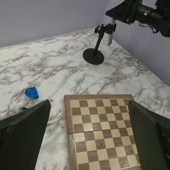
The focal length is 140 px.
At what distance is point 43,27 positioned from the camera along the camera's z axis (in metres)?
0.686

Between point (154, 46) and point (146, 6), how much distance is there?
0.358 metres

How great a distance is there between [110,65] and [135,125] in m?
0.618

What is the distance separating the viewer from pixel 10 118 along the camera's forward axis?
0.326ft

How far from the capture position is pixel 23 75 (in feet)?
1.822

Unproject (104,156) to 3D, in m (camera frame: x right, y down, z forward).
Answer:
(0.059, 0.213, 0.405)

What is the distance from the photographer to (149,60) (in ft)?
2.600

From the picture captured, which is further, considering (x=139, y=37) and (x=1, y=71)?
(x=139, y=37)

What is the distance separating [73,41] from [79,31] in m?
0.120

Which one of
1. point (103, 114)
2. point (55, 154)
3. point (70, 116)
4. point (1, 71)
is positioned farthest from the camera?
point (1, 71)

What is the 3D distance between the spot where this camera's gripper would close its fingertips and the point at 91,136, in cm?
31.8

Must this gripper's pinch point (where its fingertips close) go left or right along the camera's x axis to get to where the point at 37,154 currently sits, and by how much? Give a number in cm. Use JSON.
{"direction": "left", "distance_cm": 4.5}

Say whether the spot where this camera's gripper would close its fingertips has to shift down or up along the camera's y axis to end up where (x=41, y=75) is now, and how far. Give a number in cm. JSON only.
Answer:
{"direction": "up", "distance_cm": 6.1}

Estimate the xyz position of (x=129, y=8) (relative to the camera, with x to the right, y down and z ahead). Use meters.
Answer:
(0.150, -0.255, 0.453)

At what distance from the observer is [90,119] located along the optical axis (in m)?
0.469

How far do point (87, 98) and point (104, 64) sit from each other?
0.256 m

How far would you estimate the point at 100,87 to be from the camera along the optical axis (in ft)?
1.974

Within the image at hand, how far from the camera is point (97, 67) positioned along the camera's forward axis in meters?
0.684

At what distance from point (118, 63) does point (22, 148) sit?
27.64 inches

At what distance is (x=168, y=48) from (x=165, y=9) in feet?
1.076

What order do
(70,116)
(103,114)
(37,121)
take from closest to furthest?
(37,121), (70,116), (103,114)

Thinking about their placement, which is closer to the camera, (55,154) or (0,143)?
(0,143)

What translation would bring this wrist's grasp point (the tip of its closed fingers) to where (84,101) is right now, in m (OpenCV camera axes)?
(-0.007, 0.041, 0.361)

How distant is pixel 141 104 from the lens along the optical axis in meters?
0.597

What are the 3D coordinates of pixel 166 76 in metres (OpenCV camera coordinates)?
(0.464, -0.052, 0.756)

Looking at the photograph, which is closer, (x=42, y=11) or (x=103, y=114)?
(x=103, y=114)

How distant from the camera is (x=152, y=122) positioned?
0.086 meters
